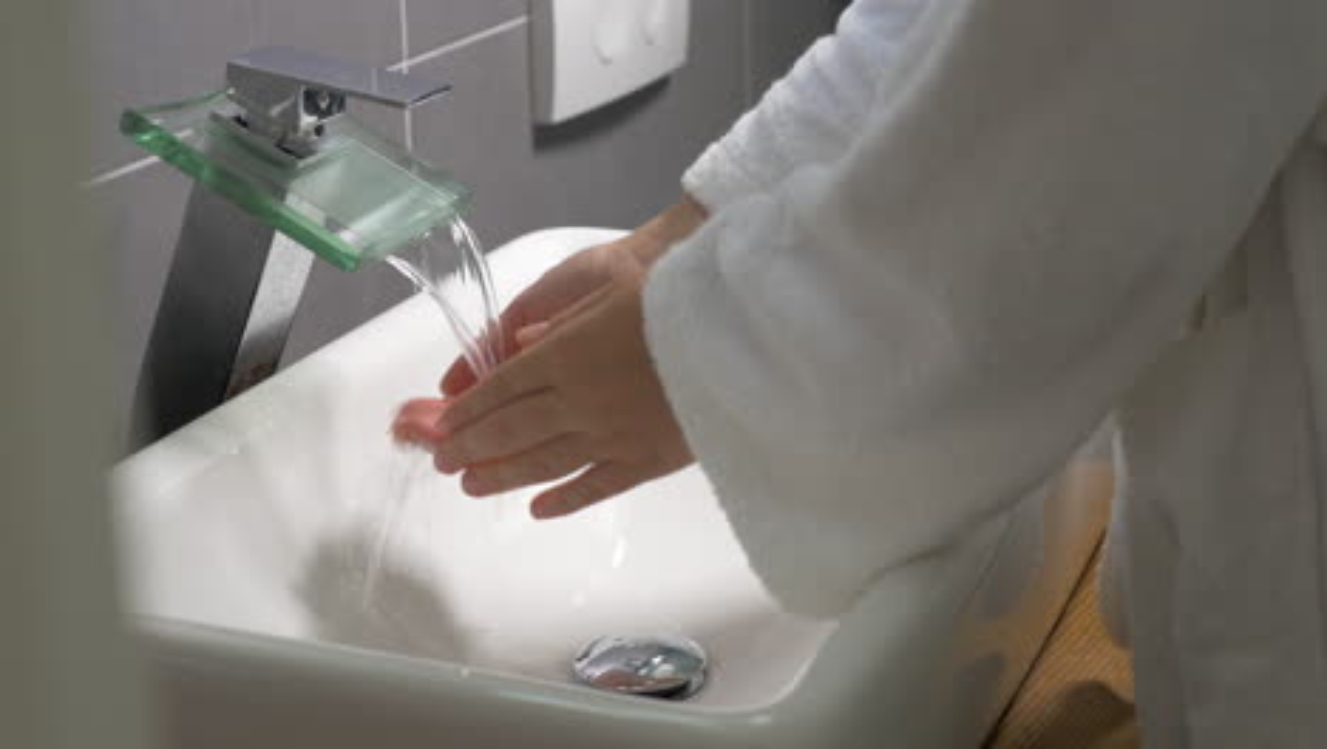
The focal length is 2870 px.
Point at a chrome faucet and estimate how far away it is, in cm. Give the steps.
Pixel: (267, 217)
Edges: (134, 444), (364, 66)
Span in the image = sqrt((364 - 134)**2 + (444 - 66)**2) = 442 px
True span ~ 21.7 cm
Distance = focal length * true span / span in the image = 2870 * 21.7 / 442 = 140.9 cm
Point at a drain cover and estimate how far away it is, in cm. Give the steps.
Pixel: (645, 665)
Edges: (574, 662), (707, 668)
Span in the image = sqrt((707 - 574)**2 + (668 - 662)**2) = 133 px
True span ~ 6.8 cm
Distance = focal length * true span / span in the image = 2870 * 6.8 / 133 = 146.7 cm
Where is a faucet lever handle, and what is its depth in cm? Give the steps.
Pixel: (324, 78)
Edges: (228, 69), (449, 89)
Span in the image = sqrt((449 - 228)**2 + (89 - 69)**2) = 222 px
True span ~ 10.8 cm
Distance = focal length * true span / span in the image = 2870 * 10.8 / 222 = 139.6 cm
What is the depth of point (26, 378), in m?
0.684
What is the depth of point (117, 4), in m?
1.476
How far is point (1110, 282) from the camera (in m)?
1.232
